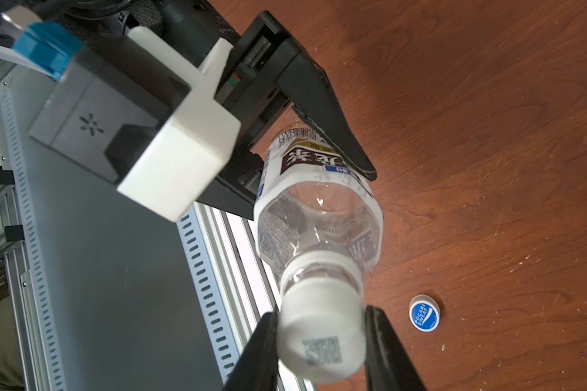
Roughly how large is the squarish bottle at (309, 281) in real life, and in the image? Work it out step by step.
Physical size ≈ 10.5 cm
Opposite edges: (296, 374), (329, 146)
Size in the image = sqrt((329 - 296)^2 + (374 - 146)^2) = 230 px
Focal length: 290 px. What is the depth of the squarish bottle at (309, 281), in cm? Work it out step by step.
Distance from the camera = focal length * physical size / size in the image = 290 * 10.5 / 230 = 13.2 cm
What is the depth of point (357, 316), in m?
0.094
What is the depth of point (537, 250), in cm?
30.5
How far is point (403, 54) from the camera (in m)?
0.371
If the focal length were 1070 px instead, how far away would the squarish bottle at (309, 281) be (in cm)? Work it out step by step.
Distance from the camera = focal length * physical size / size in the image = 1070 * 10.5 / 230 = 48.8 cm
